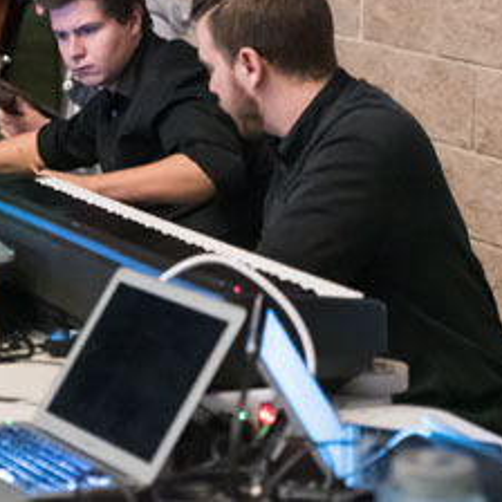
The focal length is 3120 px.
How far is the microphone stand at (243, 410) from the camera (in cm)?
311.8
